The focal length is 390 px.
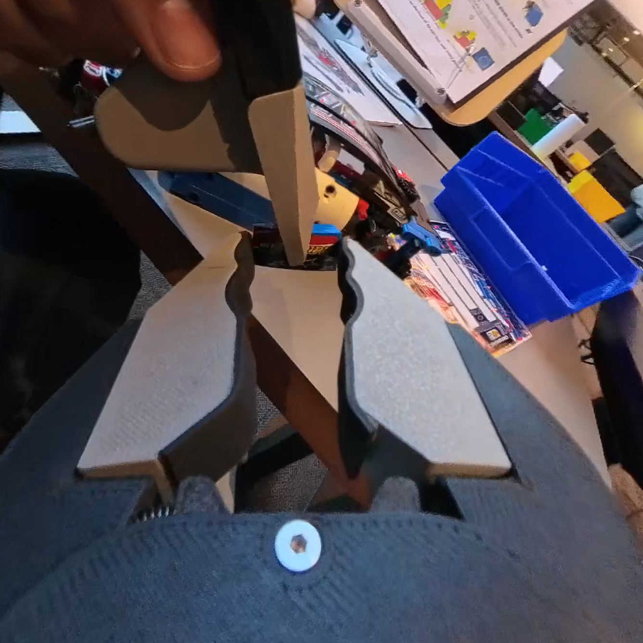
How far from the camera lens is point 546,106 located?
313.8 cm

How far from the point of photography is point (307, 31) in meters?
0.543

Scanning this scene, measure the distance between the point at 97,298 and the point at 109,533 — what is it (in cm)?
26.5

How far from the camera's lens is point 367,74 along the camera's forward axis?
672 millimetres

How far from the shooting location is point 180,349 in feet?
0.278

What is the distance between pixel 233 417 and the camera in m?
0.073

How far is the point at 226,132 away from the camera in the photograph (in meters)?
0.105

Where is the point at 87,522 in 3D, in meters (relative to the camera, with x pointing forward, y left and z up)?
(0.057, 0.034, -0.028)

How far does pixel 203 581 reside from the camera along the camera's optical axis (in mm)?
50

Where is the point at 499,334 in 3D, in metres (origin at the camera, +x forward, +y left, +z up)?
(0.384, -0.167, -0.007)

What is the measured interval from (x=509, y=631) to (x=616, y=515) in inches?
1.09

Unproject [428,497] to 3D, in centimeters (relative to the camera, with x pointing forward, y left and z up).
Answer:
(7.0, -1.7, -2.8)

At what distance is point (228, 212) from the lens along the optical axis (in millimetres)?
207

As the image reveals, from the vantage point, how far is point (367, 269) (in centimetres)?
11.4

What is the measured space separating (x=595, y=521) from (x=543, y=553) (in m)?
0.011

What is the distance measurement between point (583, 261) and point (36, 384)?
0.718 metres

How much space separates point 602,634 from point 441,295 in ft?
1.014
